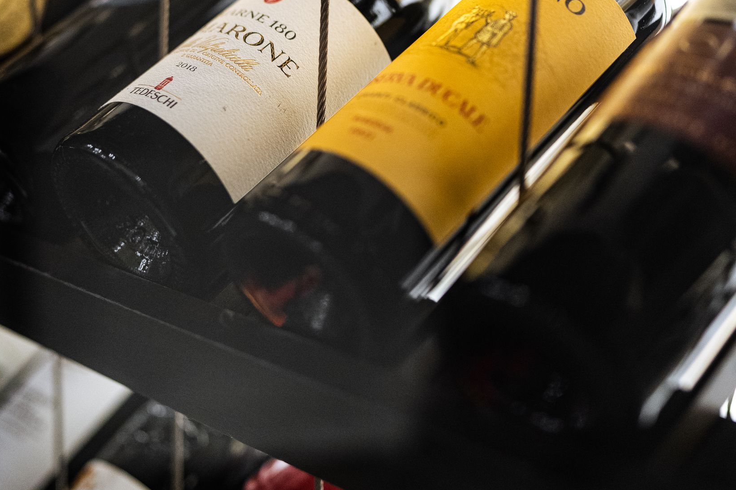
### Is the wine bottle located at x=263, y=84 located more distant from the camera compared to the thin wire cable located at x=533, y=27?
Yes

### Is the vertical cable divider located at x=326, y=64 located more distant from the camera compared to pixel x=47, y=110?
No

### Is pixel x=58, y=66 located more distant from the camera compared to the white bottle label located at x=258, y=78?
Yes

### What distance is the gold printed label located at x=476, y=88 from the camera at, in millimeters?
Its depth is about 454 mm.

### what's the real distance the white bottle label located at x=258, y=78 to the vertical cable divider located at x=326, y=64
Answer in millimeters.
Roughly 31 mm in a straight line.

### Give the depth of pixel x=348, y=283 relative to the camera. Answer in millimeters.
Around 435 mm.

### Estimate how far from the lens pixel x=647, y=405 is. Answer in millimeters.
400 mm from the camera.

